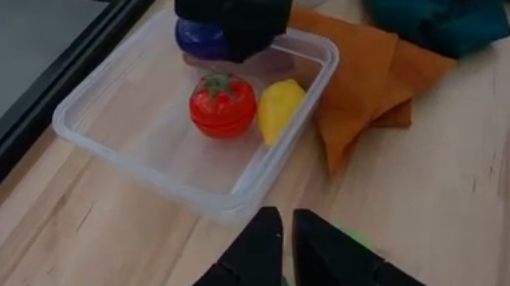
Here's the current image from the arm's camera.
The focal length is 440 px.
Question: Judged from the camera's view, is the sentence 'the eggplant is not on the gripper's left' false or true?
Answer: False

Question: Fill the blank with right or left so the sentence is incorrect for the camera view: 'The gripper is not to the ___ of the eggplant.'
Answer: Right

